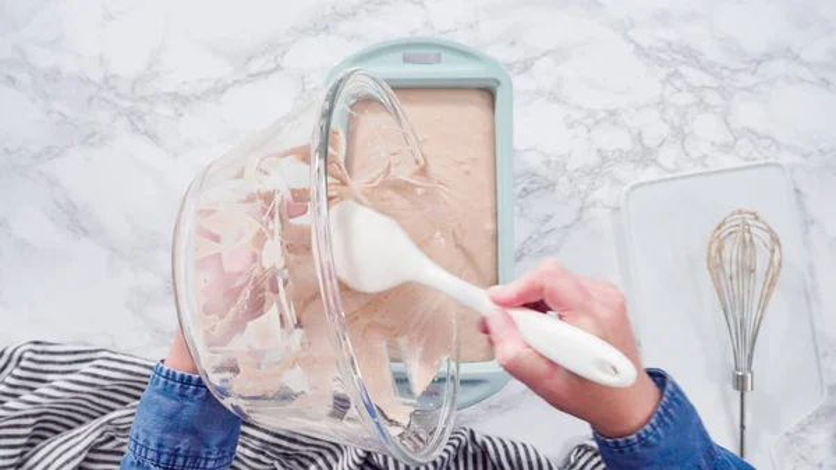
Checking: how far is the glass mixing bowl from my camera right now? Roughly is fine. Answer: Maybe 52cm.
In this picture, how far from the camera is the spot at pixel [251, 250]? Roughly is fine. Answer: Looks like 54cm.
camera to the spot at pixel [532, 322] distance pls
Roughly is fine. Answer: 51cm.
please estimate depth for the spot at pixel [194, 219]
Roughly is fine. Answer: 58cm from the camera.
